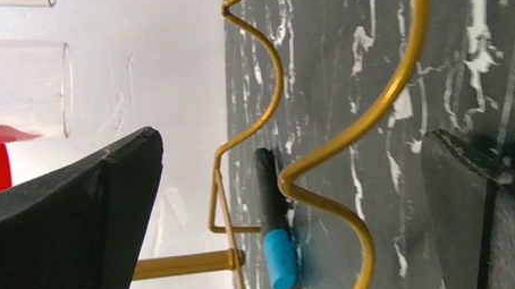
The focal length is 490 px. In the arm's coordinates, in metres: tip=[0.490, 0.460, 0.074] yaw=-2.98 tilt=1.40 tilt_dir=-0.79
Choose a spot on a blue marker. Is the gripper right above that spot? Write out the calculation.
Blue marker: pixel (276, 230)
Where the gripper would land: (434, 136)
Offset right in the image ≈ -0.184 m
Offset up in the image ≈ -0.071 m
Image right, in the arm's axes = (cos(yaw), sin(yaw)) = (cos(-2.98), sin(-2.98)) = (-0.987, -0.161)
Image up, in the arm's axes = (-sin(yaw), cos(yaw)) = (0.161, -0.987)
Move = offset right · image right + offset up · image up = -0.184 · (-0.987, -0.161) + (-0.071) · (0.161, -0.987) = (0.170, 0.100) m
New position = tip + move = (0.490, 0.460) + (0.170, 0.100) = (0.660, 0.560) m
Distance to move = √(0.170² + 0.100²) = 0.197 m
Lined up (within 0.02 m)? 0.197 ≥ 0.02, so no
